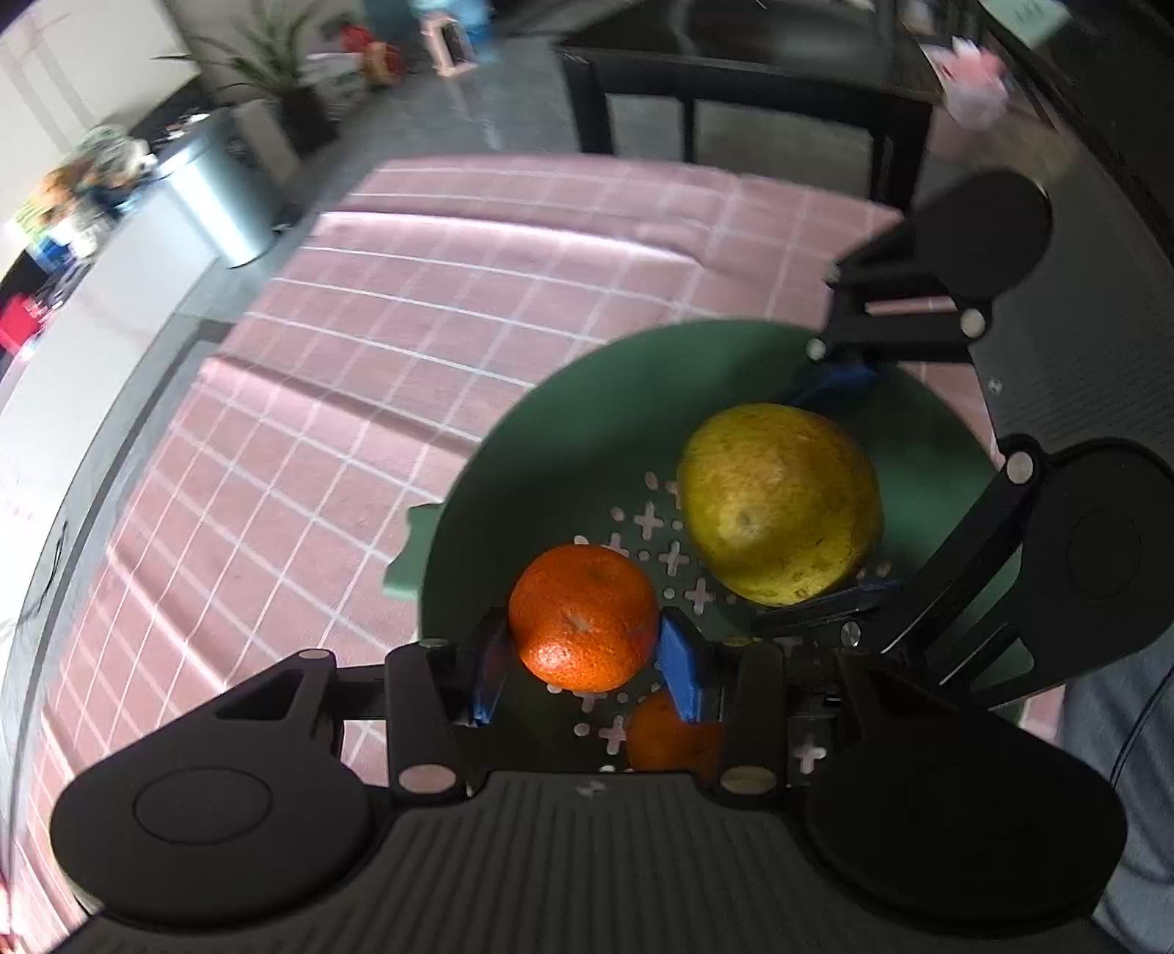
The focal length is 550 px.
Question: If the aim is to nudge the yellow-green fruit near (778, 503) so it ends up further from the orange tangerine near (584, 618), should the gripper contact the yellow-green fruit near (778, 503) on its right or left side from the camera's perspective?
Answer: left

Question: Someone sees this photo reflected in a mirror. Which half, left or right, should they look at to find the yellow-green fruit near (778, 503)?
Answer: left

